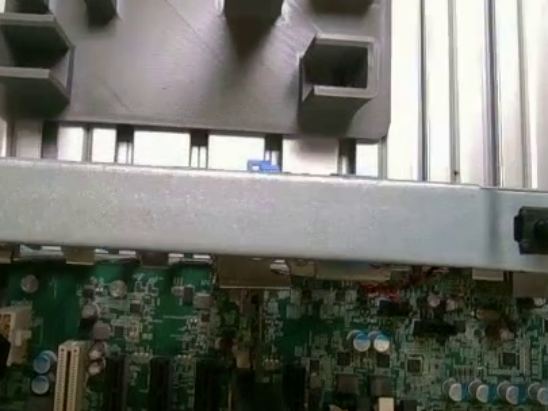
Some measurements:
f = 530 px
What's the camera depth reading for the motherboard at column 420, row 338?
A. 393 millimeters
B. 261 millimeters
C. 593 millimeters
B

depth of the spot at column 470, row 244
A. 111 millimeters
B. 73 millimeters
A

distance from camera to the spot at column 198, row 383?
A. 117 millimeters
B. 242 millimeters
B

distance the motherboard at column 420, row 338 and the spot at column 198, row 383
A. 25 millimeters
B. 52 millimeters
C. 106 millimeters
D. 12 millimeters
C

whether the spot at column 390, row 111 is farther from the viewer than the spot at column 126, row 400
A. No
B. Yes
B

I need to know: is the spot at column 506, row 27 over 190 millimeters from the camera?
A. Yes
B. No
A

